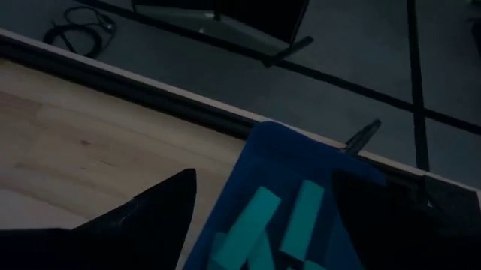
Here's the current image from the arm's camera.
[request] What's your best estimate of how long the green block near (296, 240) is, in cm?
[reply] Tip to tip, the green block near (296, 240) measures about 7.4 cm.
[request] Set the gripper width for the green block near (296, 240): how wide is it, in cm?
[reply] The physical width of the green block near (296, 240) comes out to 2.5 cm.
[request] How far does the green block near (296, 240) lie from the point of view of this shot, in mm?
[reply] Looking through the camera, the green block near (296, 240) is about 227 mm away.
